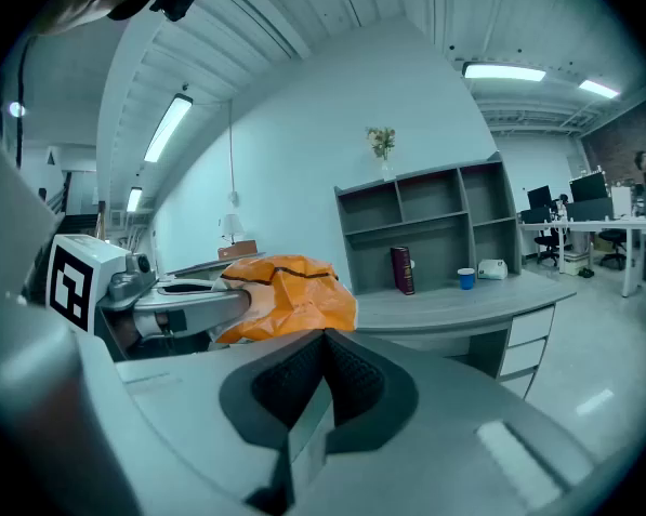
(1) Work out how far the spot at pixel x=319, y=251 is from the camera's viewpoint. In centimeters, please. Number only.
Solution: 105.6
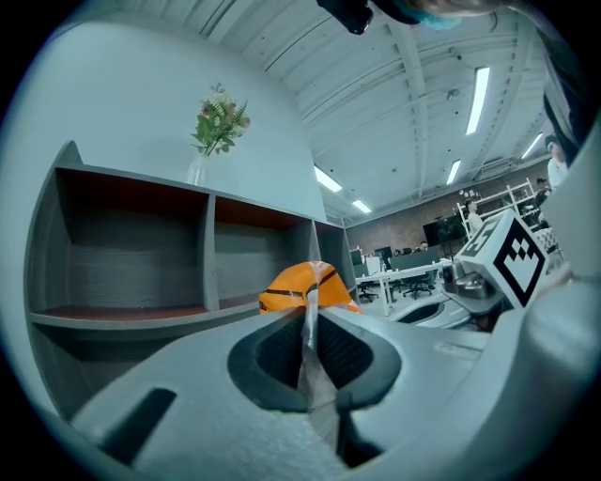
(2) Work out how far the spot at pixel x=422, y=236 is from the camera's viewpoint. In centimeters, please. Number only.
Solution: 373.2
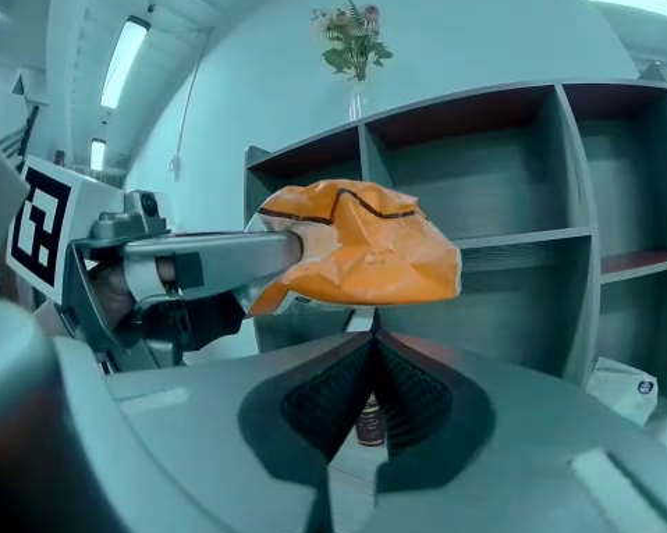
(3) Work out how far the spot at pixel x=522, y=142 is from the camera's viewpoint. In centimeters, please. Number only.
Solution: 24.2
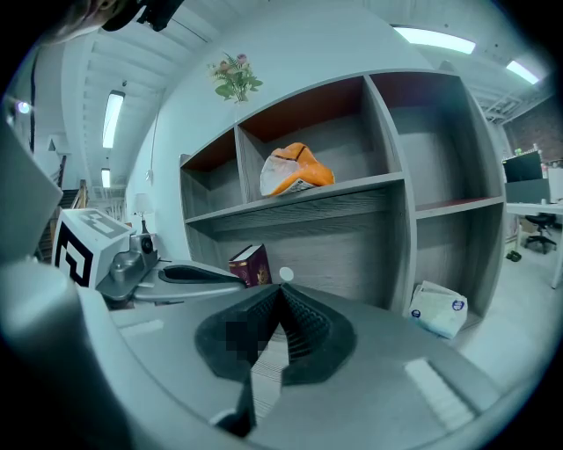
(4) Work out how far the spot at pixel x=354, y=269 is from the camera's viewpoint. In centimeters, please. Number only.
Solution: 31.8
